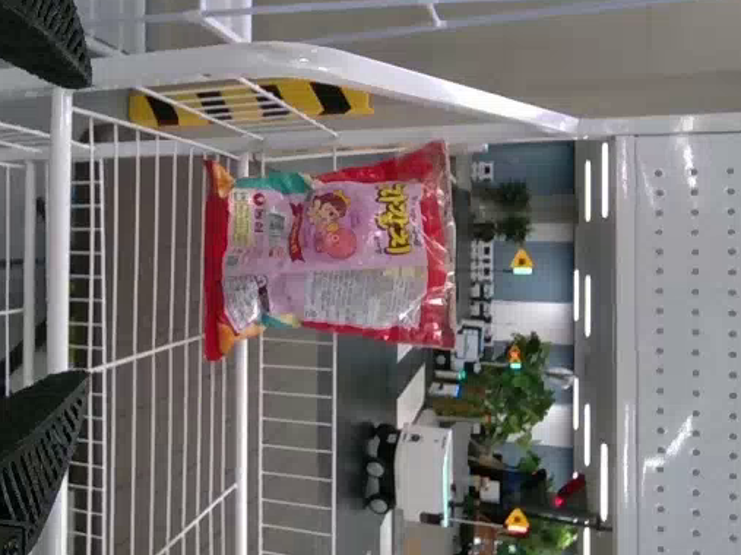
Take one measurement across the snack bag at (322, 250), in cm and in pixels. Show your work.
Physical size ≈ 21.3 cm
Endpoints: (206, 256), (453, 244)
Apparent size = sqrt((453 - 206)^2 + (256 - 244)^2) = 247 px
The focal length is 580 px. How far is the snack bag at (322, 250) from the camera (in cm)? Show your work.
Distance from the camera = focal length * physical size / apparent size = 580 * 21.3 / 247 = 50.0 cm
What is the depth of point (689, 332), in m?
0.455
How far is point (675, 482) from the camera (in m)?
0.456
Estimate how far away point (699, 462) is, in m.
0.452
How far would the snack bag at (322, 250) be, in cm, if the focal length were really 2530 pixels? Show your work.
Distance from the camera = focal length * physical size / apparent size = 2530 * 21.3 / 247 = 218.2 cm
